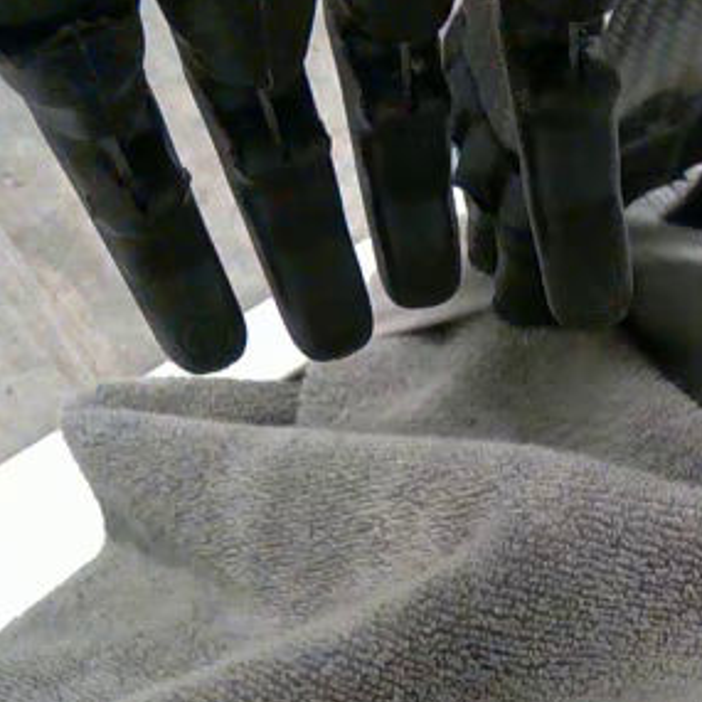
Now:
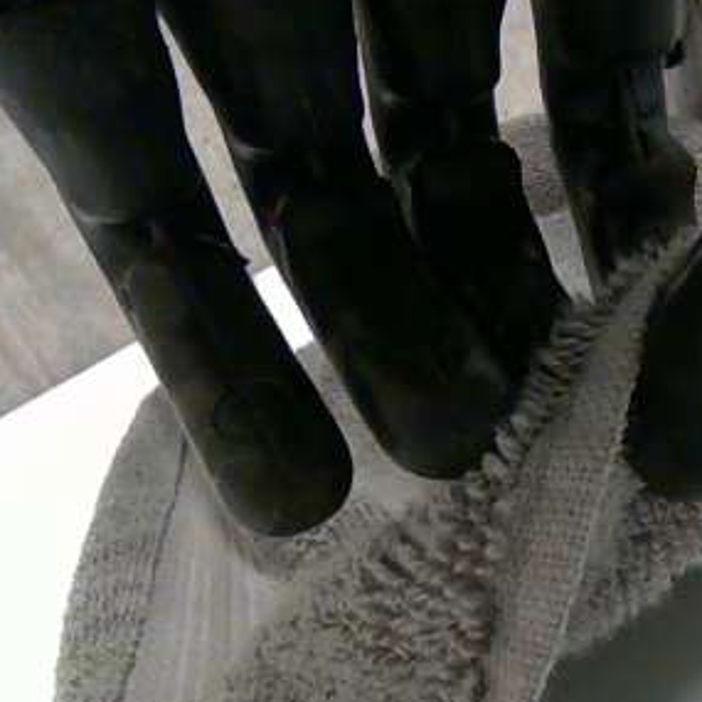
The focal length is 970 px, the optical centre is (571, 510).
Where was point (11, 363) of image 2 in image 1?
[68, 376]
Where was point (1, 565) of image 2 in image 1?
[57, 581]
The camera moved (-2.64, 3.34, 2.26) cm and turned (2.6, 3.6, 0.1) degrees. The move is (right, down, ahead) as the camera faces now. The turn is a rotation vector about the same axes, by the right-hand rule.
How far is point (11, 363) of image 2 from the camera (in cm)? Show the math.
Same point in image 1: (68, 376)
Lens distortion: small
Without the rotation = (68, 376) rotated by (-2.6, -3.6, -0.1) degrees = (-9, 418)
Shift in y = 418 − 363 = 55 px
Pixels from centre = 418 − 510 = -92 px
Depth = (focal length × move down − pixels from centre × move ahead) ÷ shift = (970 × 3.34 − (-92) × 2.26) ÷ 55 = (3239.8 − (-207.92)) ÷ 55 = 3447.72 ÷ 55 = 62.7 cm
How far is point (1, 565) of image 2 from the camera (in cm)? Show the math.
Same point in image 1: (57, 581)
Lens distortion: small
Without the rotation = (57, 581) rotated by (-2.6, -3.6, -0.1) degrees = (-26, 630)
Shift in y = 630 − 565 = 65 px
Pixels from centre = 630 − 510 = 120 px
Depth = (focal length × move down − pixels from centre × move ahead) ÷ shift = (970 × 3.34 − 120 × 2.26) ÷ 65 = (3239.8 − 271.2) ÷ 65 = 2968.6 ÷ 65 = 45.7 cm
